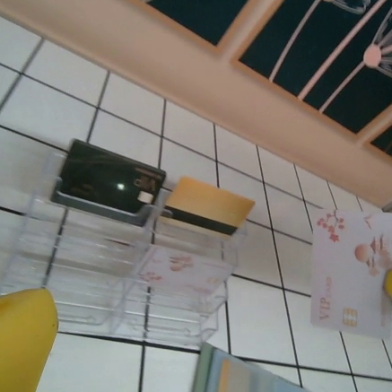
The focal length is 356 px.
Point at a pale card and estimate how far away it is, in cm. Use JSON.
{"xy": [175, 267], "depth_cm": 33.3}
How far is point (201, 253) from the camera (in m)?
0.443
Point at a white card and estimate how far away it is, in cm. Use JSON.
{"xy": [353, 271], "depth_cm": 23.8}
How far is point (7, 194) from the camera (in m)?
0.341
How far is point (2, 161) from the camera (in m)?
0.358
